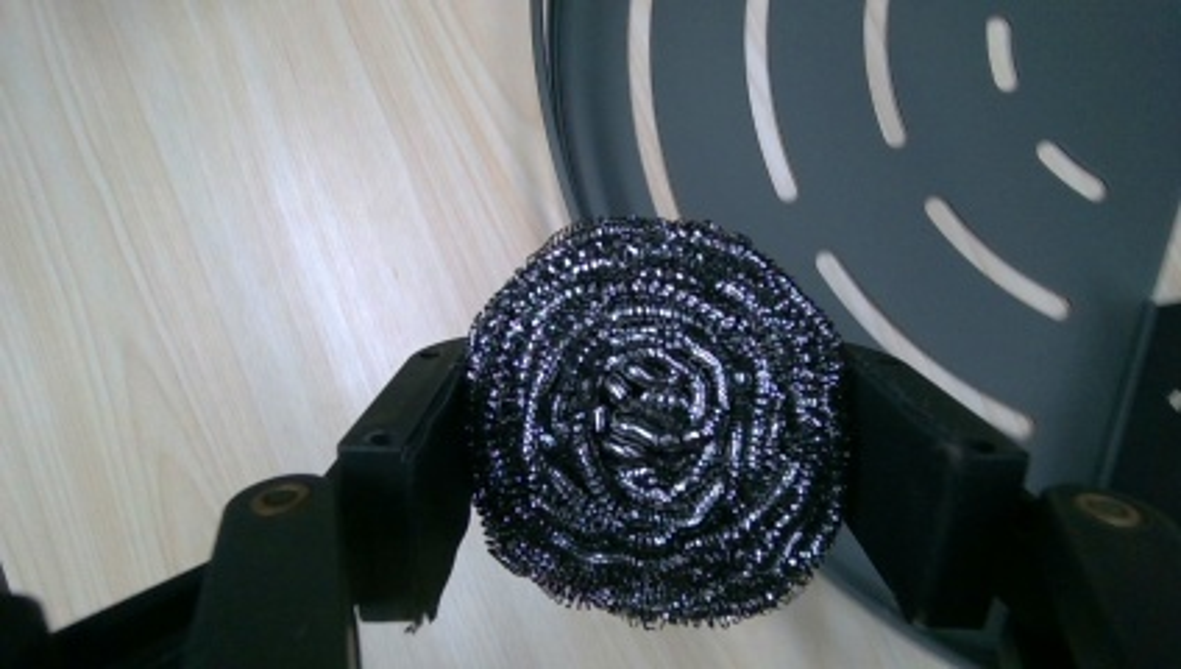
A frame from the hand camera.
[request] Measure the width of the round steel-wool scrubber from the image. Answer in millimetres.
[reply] 52 mm
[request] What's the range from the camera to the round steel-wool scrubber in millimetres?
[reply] 81 mm
